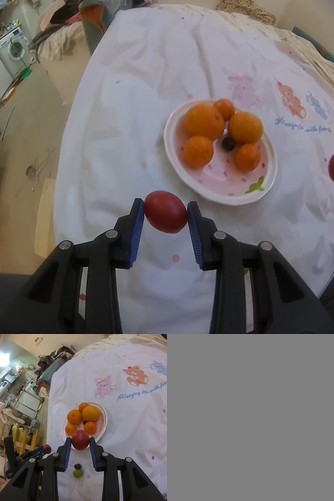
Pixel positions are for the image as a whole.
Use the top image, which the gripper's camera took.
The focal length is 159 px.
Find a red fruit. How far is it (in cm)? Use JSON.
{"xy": [165, 216], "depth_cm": 11.3}
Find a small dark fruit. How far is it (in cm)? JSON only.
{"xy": [228, 143], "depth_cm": 24.3}
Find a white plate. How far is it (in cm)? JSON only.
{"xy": [217, 190], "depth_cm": 21.2}
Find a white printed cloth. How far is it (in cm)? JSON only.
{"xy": [138, 77], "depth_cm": 28.3}
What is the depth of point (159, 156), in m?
0.223
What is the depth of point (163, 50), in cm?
34.7
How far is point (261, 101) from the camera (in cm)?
30.6
